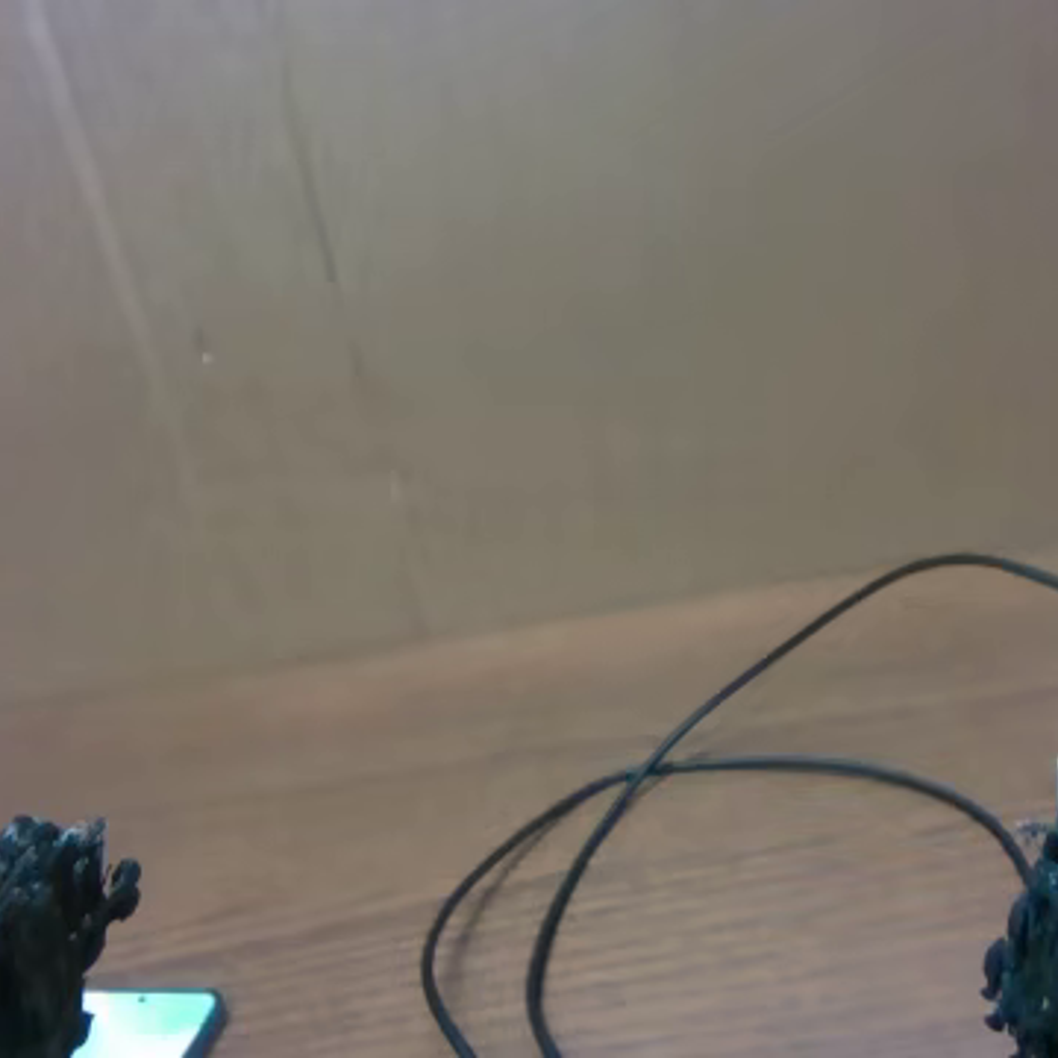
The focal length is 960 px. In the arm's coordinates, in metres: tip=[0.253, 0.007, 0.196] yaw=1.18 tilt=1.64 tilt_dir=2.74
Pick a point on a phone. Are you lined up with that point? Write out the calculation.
Phone: at (177, 1015)
Where the gripper would land if it went straight down: below the picture
Error right in the picture ≈ -0.204 m
Error up in the picture ≈ 0.203 m
Picture right, in the arm's axes = (cos(yaw), sin(yaw)) = (cos(1.18), sin(1.18)) = (0.381, 0.925)
Picture up, in the arm's axes = (-sin(yaw), cos(yaw)) = (-0.925, 0.381)
Move = error right × picture right + error up × picture up = -0.204 × (0.381, 0.925) + 0.203 × (-0.925, 0.381) = (-0.265, -0.111) m
Goal = tip + move = (0.253, 0.007) + (-0.265, -0.111) = (-0.012, -0.104) m
Distance to move = √((-0.265)² + (-0.111)²) = 0.287 m
Lined up (within 0.02 m)? 0.287 ≥ 0.02, so no
